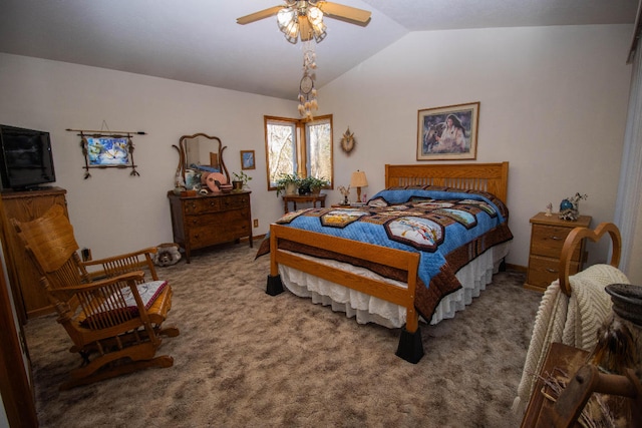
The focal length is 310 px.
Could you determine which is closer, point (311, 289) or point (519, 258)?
point (311, 289)

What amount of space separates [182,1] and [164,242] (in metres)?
2.97

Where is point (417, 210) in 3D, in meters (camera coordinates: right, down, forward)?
(0.97, -0.03, 3.10)

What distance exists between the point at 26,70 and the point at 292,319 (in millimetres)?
3694

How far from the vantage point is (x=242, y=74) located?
436 centimetres

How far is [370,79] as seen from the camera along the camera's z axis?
186 inches

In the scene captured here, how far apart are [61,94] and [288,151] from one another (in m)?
3.29

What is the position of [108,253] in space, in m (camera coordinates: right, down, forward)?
(-2.65, 0.49, 3.84)

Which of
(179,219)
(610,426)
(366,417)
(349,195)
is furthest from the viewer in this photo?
(349,195)

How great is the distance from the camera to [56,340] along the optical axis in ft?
8.03

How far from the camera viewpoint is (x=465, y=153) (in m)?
3.95

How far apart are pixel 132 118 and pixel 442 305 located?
4145 millimetres

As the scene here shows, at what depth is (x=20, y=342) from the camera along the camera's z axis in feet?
6.12

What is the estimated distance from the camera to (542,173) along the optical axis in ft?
11.3

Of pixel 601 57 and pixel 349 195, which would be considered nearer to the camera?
pixel 601 57

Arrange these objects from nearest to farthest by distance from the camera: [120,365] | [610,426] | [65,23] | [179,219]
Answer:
[610,426] < [120,365] < [65,23] < [179,219]

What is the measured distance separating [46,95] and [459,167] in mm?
4830

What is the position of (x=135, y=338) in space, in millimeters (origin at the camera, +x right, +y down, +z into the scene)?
(-1287, 865, 2143)

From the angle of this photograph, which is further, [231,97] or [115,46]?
[231,97]

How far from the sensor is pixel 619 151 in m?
3.03

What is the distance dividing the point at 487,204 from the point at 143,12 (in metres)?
3.87

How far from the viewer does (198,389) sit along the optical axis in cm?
188

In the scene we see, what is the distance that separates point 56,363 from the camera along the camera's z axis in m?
2.18
